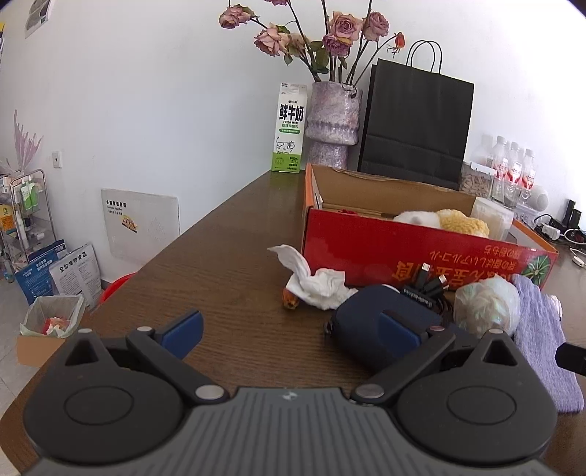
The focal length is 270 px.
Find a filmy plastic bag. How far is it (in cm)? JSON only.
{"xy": [487, 304], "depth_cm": 17.2}
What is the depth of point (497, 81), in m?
0.52
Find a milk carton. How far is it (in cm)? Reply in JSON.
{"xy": [289, 128], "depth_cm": 63.7}
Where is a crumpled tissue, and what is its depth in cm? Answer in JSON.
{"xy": [315, 282], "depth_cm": 20.9}
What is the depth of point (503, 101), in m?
0.54
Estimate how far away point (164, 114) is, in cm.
77.8
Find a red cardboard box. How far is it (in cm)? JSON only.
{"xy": [403, 256], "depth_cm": 23.2}
